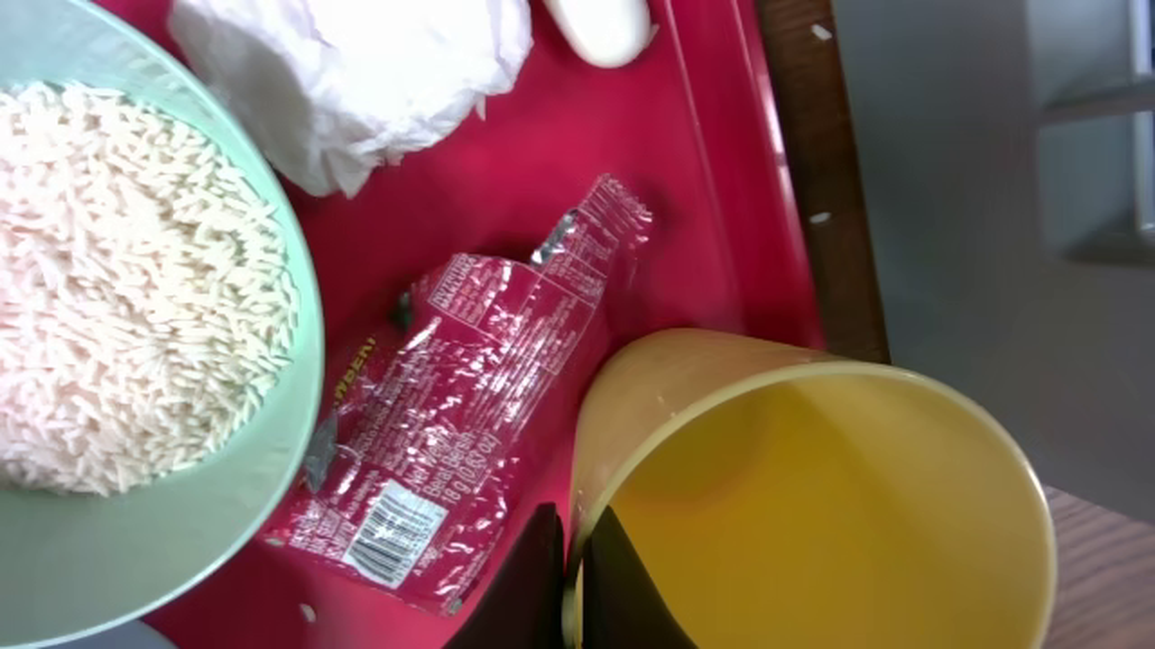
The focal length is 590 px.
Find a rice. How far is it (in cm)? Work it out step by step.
Location: (150, 291)
Endpoints: (148, 107), (148, 480)
Apparent size = 480 - 107 = 373 px
True size ≈ 8.8 cm
Distance from the camera = focal length · true size / apparent size = 590 · 8.8 / 373 = 13.9 cm
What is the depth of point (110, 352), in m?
0.130
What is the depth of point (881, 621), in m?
0.115
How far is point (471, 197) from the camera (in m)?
0.153
